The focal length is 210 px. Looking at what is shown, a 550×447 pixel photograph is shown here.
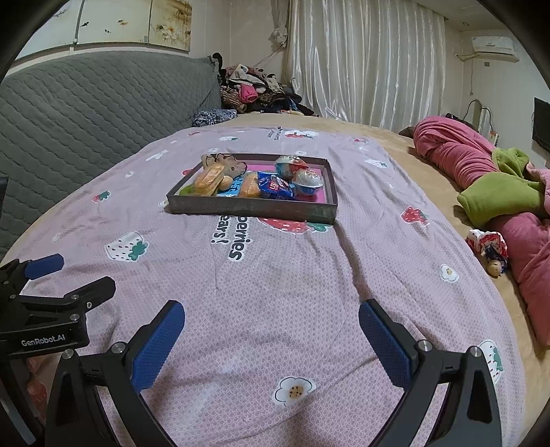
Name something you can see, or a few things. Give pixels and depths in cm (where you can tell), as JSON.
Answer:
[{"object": "pink blanket", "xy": [275, 275], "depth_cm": 23.2}, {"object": "big bed", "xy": [309, 309], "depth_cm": 19.7}, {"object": "air cooler", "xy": [495, 46]}]

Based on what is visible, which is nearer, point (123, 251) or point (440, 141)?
point (123, 251)

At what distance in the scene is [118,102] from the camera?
0.570 metres

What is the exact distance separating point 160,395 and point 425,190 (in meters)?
0.682

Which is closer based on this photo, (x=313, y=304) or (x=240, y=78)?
(x=313, y=304)

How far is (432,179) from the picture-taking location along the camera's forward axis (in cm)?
54.9

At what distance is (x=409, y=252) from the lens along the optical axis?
0.853 ft

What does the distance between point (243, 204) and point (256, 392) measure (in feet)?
0.895

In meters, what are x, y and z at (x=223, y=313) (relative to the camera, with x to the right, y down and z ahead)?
(-0.048, 0.070, 0.192)

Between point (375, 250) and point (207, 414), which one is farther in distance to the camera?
point (375, 250)

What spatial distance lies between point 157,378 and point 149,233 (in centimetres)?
23.6

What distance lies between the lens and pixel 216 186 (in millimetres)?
395

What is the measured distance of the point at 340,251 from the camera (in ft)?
0.883

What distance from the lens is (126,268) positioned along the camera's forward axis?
9.25 inches

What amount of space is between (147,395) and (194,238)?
0.731ft

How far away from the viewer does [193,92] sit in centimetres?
109.8

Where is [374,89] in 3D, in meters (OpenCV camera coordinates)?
(1.253, -1.854, 1.882)

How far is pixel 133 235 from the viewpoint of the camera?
0.288m
